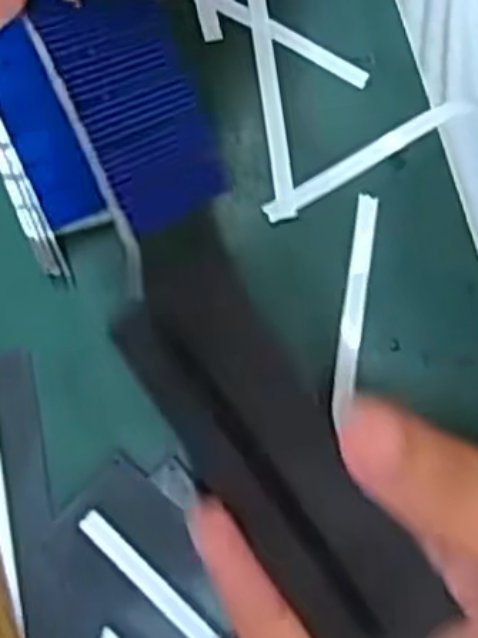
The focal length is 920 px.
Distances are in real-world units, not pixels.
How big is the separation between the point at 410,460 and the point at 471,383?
70mm

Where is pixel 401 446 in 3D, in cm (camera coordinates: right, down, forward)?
(3.3, 2.5, 19.1)

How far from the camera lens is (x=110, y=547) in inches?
9.82

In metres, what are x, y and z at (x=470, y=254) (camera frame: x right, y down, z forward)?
(0.066, -0.018, 0.259)

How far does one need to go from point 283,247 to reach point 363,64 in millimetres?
58

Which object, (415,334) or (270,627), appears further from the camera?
(415,334)

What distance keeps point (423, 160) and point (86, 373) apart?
0.11 metres

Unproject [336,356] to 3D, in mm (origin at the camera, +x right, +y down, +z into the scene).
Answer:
(26, 9, 249)

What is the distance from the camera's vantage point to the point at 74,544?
0.25 metres

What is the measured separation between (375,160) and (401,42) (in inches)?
1.48

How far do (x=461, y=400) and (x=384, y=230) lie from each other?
0.167 feet

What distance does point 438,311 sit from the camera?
10.14 inches

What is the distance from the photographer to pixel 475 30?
1.129 ft

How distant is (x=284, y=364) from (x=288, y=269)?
2.6cm

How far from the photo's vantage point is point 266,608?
0.668 ft

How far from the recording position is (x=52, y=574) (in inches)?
9.90

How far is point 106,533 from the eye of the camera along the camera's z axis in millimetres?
250

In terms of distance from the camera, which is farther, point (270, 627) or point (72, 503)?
point (72, 503)

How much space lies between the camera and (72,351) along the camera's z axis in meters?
0.26

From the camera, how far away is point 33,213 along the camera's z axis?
238 millimetres
